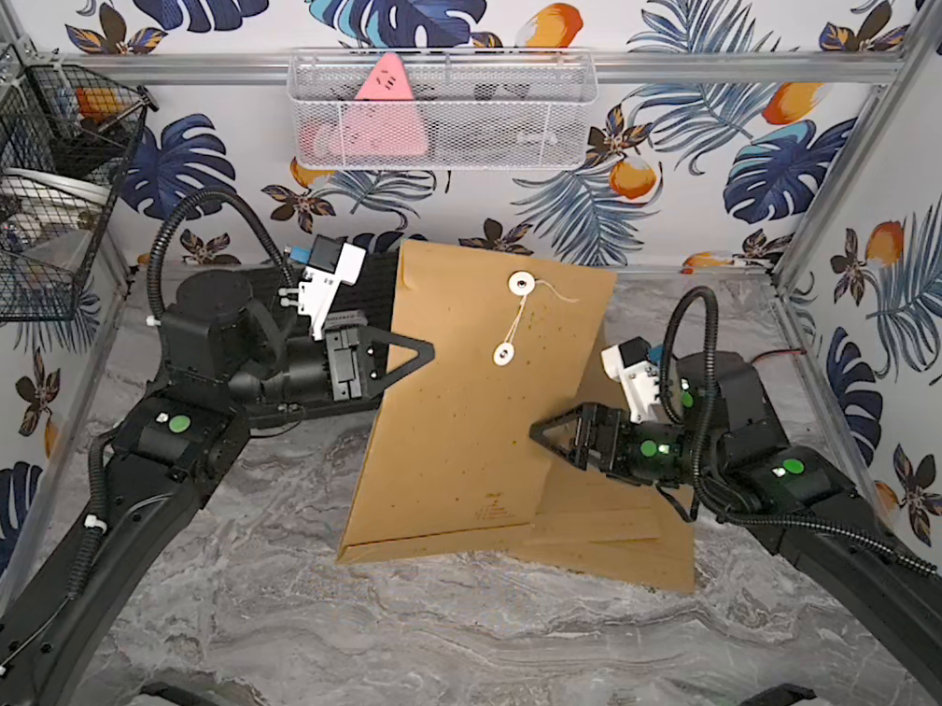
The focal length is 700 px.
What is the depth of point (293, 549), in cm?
91.9
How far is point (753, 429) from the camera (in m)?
0.60
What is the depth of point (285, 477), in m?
0.99
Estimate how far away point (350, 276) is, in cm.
61.6
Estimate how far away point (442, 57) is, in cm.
94.4
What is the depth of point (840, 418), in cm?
111.3
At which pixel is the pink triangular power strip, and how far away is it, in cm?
(383, 120), 93.0 cm
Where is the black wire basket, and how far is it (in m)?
(9, 223), 0.851 m
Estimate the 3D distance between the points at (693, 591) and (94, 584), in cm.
72.6
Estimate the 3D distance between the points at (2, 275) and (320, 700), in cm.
63.4
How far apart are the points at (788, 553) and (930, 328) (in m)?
0.56
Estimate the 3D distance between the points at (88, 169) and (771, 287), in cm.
113.4
